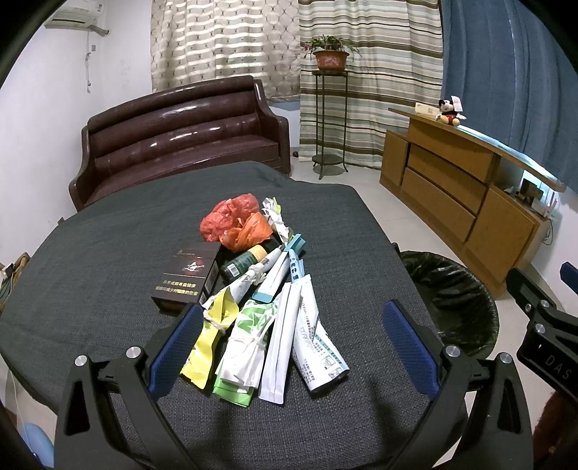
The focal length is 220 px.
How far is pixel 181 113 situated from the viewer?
1559 millimetres

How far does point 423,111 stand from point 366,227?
53.82 inches

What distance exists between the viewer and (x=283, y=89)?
1816 millimetres

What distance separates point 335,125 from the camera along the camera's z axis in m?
1.801

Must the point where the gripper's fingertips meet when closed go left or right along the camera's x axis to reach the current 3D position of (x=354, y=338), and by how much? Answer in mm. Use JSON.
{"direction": "right", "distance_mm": 51}

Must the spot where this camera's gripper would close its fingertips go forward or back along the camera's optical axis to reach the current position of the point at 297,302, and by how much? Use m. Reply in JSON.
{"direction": "forward", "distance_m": 0.037}

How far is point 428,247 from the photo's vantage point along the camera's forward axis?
110.5 cm

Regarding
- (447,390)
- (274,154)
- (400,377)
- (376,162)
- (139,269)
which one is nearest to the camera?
(447,390)

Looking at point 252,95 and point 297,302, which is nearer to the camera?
point 297,302

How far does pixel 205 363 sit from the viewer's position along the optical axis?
0.134 meters

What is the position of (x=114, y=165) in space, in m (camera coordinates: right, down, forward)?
(-1.557, -0.685, 1.378)

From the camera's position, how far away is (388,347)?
0.507 ft

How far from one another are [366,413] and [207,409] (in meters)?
0.111

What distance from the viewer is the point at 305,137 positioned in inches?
81.04

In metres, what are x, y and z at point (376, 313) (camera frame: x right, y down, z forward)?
(0.075, 0.063, 0.182)

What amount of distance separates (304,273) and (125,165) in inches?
80.03

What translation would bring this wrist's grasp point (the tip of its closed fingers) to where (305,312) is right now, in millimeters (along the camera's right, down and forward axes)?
(10, 19, 35)

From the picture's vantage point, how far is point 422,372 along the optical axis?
0.204 feet

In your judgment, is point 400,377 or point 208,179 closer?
point 400,377

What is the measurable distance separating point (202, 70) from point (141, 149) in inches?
37.45

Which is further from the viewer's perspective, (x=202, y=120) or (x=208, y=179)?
(x=202, y=120)

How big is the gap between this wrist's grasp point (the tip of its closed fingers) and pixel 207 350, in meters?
0.077

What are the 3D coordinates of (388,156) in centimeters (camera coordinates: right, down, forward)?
(72.9, -66.9, 149.4)

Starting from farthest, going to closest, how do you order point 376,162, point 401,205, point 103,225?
point 376,162, point 401,205, point 103,225

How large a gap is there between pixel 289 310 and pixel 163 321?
0.125 m

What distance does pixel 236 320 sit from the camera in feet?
0.532

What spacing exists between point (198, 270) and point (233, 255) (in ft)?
0.166
